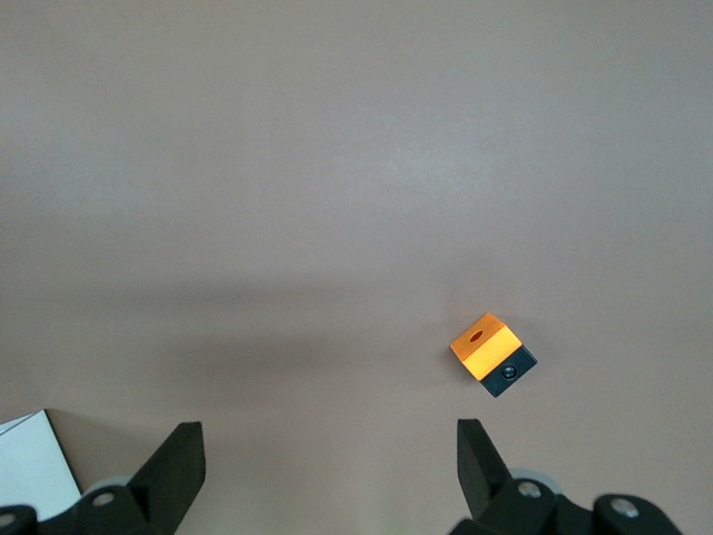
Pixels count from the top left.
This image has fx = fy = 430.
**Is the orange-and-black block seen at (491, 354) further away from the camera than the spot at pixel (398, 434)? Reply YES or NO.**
NO

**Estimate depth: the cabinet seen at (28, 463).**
557 mm

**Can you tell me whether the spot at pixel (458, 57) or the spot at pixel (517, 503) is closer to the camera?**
The spot at pixel (517, 503)

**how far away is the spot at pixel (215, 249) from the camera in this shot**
590 mm

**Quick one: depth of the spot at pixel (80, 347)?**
606 mm

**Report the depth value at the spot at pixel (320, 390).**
618 mm

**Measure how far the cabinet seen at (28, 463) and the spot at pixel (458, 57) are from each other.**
770 mm

